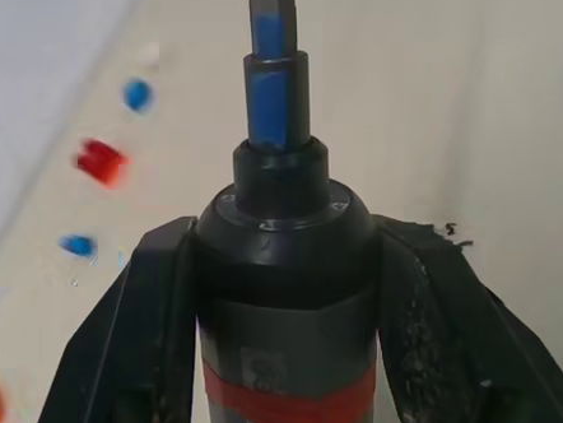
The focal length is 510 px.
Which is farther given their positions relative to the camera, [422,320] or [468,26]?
[468,26]

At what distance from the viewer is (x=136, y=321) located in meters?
0.067

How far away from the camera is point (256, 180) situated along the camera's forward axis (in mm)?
83

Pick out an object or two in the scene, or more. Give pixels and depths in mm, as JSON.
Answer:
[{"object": "electric screwdriver", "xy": [287, 325], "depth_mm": 83}]

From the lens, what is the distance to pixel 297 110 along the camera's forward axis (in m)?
0.081

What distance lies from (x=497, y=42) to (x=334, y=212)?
0.802 ft

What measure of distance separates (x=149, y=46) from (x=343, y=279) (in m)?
0.612

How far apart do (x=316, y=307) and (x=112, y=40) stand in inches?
26.08

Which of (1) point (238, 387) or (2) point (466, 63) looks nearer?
(1) point (238, 387)

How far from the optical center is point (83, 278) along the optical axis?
437 millimetres

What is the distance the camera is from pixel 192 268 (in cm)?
8.7

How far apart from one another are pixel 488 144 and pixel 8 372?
0.420 metres

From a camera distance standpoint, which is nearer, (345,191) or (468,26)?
(345,191)

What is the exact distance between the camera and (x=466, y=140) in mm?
265

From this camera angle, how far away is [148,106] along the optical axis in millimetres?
533

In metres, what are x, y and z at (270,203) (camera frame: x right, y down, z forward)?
(-0.002, -0.001, 0.083)

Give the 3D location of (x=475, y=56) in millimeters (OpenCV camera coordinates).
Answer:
(109, -88, 288)

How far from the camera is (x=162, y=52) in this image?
1.916 ft
